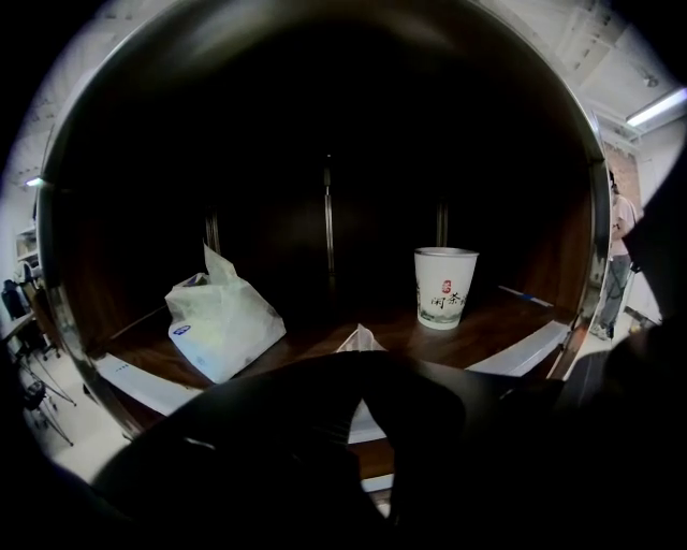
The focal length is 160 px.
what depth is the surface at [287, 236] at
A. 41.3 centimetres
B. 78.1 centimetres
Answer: A
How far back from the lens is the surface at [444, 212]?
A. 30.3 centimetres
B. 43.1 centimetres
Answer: B
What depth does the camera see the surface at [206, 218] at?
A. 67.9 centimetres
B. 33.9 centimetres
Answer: B
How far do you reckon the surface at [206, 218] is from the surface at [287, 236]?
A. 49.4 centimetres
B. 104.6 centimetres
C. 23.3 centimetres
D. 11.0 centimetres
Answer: C
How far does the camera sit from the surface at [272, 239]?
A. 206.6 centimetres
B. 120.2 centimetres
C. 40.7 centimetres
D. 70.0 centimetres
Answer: C
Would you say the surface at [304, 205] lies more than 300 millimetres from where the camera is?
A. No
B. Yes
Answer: B
